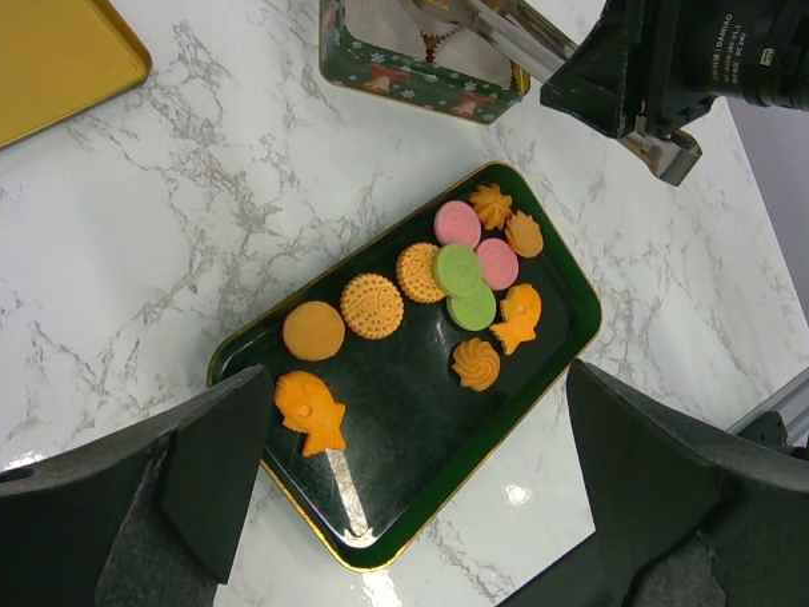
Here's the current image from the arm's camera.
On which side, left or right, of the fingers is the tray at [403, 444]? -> left
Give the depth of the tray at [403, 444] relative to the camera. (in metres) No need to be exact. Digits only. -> 0.38
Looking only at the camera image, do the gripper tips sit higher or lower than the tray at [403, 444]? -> higher
